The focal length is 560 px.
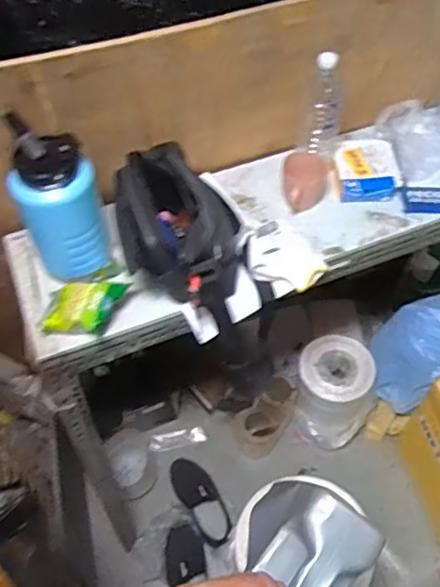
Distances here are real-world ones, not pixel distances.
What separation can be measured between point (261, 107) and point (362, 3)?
244 millimetres

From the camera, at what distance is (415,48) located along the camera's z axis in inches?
42.96

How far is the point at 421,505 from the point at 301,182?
1062 mm

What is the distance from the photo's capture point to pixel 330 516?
0.700 meters

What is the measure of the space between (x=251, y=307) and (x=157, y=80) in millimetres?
410

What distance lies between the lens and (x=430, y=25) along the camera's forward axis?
3.473 feet

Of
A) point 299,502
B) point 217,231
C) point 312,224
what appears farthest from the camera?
point 312,224

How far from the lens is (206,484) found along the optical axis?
160.7 centimetres

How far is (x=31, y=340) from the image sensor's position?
3.218 feet

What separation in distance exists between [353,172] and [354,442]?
0.872 m

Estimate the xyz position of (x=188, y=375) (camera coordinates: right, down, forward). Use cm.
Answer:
(-9.1, 24.6, 168.8)

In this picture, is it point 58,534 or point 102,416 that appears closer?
point 58,534

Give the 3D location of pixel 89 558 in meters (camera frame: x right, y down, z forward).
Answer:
(-0.341, 0.698, 1.470)

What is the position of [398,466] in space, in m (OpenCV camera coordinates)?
(0.533, 0.517, 1.645)

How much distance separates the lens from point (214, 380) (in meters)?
1.728

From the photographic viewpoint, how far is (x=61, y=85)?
0.854 meters

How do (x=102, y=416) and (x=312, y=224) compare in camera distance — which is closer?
(x=312, y=224)

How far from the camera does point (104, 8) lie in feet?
4.720

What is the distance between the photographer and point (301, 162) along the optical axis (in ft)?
3.639

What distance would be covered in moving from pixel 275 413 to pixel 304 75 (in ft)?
3.093

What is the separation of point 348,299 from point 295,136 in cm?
88.1

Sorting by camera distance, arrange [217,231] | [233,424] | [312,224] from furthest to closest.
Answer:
[233,424], [312,224], [217,231]

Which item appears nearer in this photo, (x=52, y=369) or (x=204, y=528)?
(x=52, y=369)
